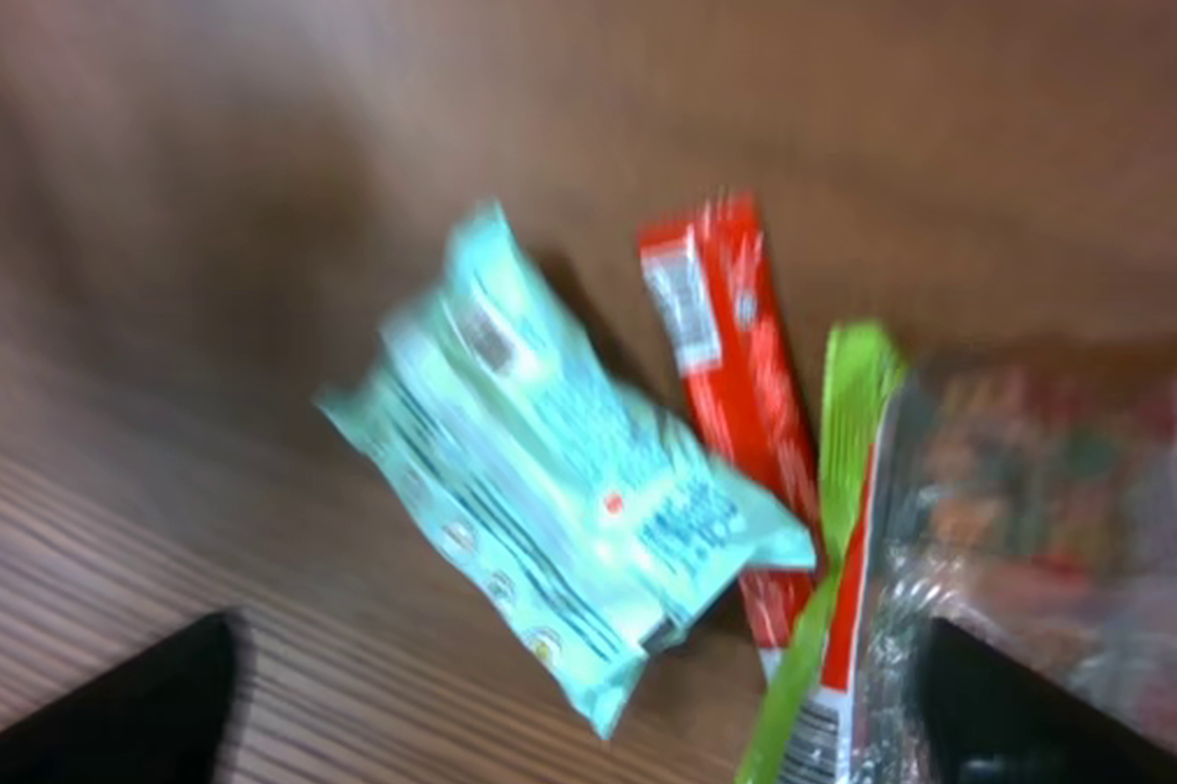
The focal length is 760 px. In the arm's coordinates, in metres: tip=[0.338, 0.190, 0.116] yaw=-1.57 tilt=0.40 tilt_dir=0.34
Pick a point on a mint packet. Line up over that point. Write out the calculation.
Mint packet: pixel (562, 485)
Spot straight below the gripper: (635, 487)
Error right in the picture ≈ -0.019 m
Error up in the picture ≈ -0.001 m
Picture right, in the arm's axes = (cos(yaw), sin(yaw)) = (cos(-1.57), sin(-1.57)) = (0.001, -1.000)
Picture up, in the arm's axes = (-sin(yaw), cos(yaw)) = (1.000, 0.001)
Move = error right × picture right + error up × picture up = -0.019 × (0.001, -1.000) + (-0.001) × (1.000, 0.001) = (-0.001, 0.019) m
New position = tip + move = (0.338, 0.190) + (-0.001, 0.019) = (0.337, 0.209) m
Length of the move = √((-0.001)² + 0.019²) = 0.019 m
Lined up to begin with (within 0.02 m)? 0.019 < 0.02, so yes
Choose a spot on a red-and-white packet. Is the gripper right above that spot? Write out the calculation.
Red-and-white packet: pixel (706, 272)
Spot straight below the gripper: (635, 487)
Error right in the picture ≈ 0.018 m
Error up in the picture ≈ 0.058 m
Picture right, in the arm's axes = (cos(yaw), sin(yaw)) = (cos(-1.57), sin(-1.57)) = (0.001, -1.000)
Picture up, in the arm's axes = (-sin(yaw), cos(yaw)) = (1.000, 0.001)
Move = error right × picture right + error up × picture up = 0.018 × (0.001, -1.000) + 0.058 × (1.000, 0.001) = (0.058, -0.018) m
New position = tip + move = (0.338, 0.190) + (0.058, -0.018) = (0.396, 0.172) m
Length of the move = √(0.058² + (-0.018)²) = 0.061 m
Lined up (within 0.02 m)? 0.061 ≥ 0.02, so no
